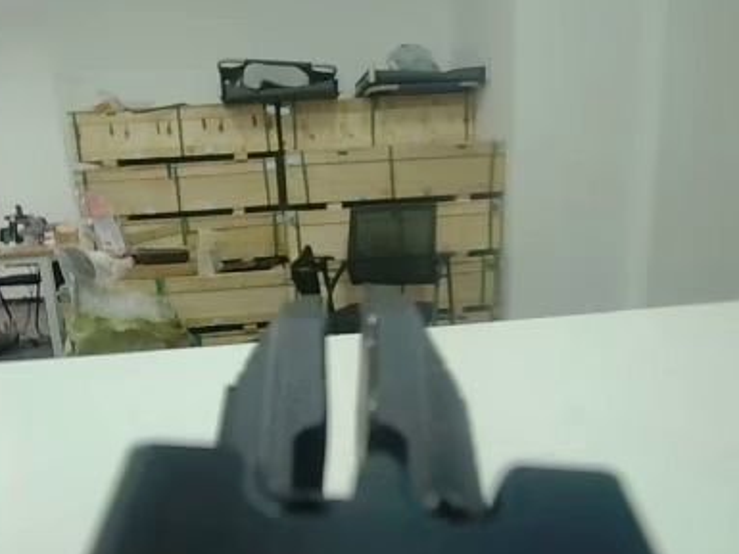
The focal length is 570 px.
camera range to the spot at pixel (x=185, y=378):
0.55 metres
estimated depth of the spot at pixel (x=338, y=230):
3.19 metres
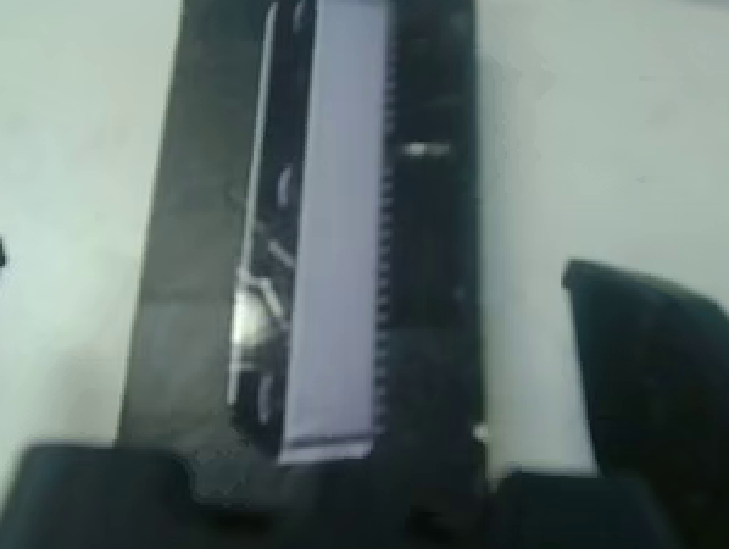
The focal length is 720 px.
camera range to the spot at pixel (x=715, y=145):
0.16 metres
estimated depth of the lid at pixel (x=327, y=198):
0.12 metres
